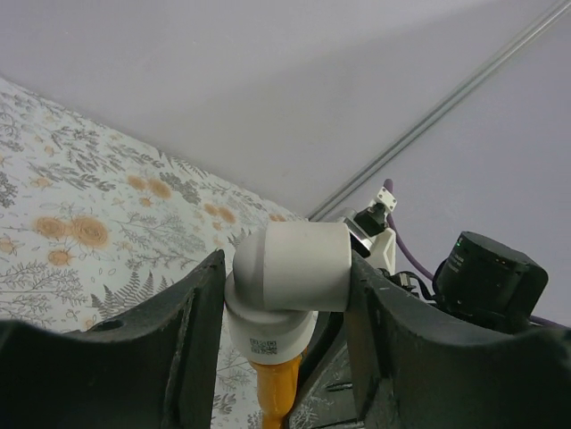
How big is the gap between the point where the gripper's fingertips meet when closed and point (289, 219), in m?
0.753

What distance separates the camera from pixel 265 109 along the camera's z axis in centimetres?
68.5

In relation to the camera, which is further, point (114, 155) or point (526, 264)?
point (114, 155)

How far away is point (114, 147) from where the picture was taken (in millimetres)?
546

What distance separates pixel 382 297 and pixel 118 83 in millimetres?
571

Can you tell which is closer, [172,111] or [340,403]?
[340,403]

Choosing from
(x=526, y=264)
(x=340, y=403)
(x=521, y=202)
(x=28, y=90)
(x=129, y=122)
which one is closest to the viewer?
(x=340, y=403)

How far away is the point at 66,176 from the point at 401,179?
756 mm

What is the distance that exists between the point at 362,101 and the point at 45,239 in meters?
0.653

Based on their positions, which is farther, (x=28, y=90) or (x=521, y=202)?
(x=521, y=202)

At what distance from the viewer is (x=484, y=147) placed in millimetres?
823

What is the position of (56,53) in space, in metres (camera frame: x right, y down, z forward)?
(-0.319, -0.221, 0.471)

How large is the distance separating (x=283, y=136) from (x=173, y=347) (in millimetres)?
707

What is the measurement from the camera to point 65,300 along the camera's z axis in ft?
1.088

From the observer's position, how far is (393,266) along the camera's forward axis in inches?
11.31

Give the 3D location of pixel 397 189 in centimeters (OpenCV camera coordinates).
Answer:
(28.2, -7.0, 92.3)

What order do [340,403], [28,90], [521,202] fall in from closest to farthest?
1. [340,403]
2. [28,90]
3. [521,202]

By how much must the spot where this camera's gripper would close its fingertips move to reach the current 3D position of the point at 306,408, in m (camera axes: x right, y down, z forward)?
(0.011, 0.095, 0.058)

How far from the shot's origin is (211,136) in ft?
2.226

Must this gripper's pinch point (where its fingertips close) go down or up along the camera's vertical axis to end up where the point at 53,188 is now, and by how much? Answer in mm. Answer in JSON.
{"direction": "up", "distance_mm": 52}

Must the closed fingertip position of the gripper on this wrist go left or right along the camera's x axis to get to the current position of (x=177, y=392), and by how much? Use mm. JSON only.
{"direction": "left", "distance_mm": 25}

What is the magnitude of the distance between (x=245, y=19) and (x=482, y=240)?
1.544 ft

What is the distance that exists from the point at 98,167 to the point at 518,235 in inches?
31.57

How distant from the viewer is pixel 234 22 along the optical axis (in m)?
0.537

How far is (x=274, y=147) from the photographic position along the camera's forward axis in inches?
30.30

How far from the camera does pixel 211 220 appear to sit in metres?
0.620

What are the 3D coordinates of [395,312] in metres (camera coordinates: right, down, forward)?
(0.026, 0.024, 0.085)
